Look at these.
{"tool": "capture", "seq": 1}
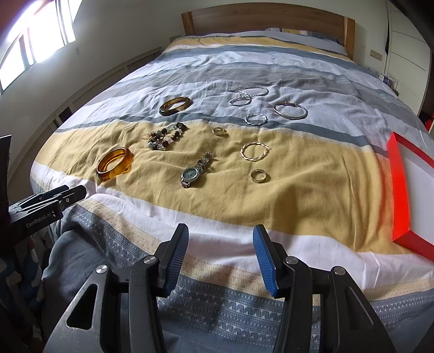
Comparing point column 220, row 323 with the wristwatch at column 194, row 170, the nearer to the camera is point column 220, row 323.
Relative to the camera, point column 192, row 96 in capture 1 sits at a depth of 0.359 m.
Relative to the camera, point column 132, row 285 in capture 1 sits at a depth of 0.054 m.
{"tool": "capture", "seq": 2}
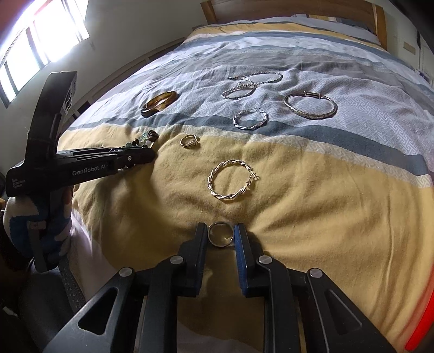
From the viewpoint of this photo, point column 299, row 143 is 0.136 m away.
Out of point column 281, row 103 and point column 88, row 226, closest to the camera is point column 88, row 226.
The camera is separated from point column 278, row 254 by 0.091 m.
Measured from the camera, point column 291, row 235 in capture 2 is 0.097 m away.
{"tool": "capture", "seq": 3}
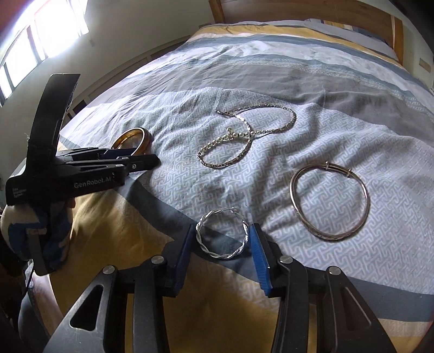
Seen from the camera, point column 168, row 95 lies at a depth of 0.271 m.
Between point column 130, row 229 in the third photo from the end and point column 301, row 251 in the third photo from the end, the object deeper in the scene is point column 130, row 229 in the third photo from the end.
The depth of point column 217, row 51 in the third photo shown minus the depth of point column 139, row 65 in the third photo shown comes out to -0.708 m.
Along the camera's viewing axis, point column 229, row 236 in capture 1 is 0.154 m out.
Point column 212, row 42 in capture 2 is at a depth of 0.749 m.
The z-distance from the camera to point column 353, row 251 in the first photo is 0.122 m.
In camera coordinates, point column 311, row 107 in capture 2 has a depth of 0.163 m.
